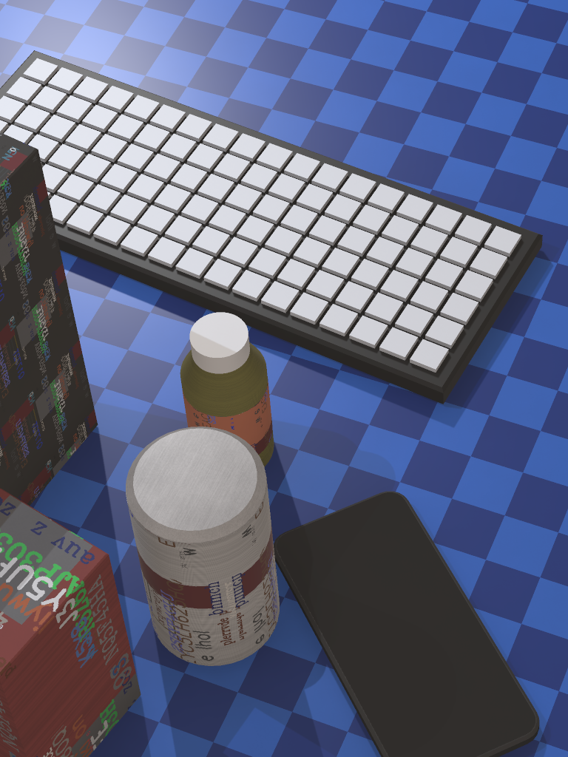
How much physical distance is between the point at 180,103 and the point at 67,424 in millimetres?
277

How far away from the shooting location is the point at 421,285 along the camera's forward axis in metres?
1.101

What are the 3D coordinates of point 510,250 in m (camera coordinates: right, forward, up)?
(0.131, 1.114, 0.074)

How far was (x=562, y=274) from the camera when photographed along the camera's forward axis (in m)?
1.123

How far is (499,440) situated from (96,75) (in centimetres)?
37.1

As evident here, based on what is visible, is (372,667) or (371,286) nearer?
(372,667)

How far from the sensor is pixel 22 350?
966mm

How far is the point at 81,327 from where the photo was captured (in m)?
1.118

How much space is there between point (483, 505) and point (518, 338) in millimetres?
116

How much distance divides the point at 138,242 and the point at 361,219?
131 millimetres

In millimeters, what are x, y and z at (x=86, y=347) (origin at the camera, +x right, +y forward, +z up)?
(-113, 1108, 18)

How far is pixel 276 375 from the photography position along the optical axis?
1.088 meters

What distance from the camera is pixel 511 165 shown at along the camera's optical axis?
1.178 metres

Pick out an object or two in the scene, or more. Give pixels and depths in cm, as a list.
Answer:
- bottle [228, 382]: 98.7 cm
- phone [404, 634]: 97.3 cm

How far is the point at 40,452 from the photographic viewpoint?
1027 mm

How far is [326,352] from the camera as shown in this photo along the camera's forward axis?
3.572 ft

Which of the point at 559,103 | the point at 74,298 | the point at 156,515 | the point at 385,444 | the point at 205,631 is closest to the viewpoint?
the point at 156,515

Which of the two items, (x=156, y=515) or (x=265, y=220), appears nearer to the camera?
(x=156, y=515)
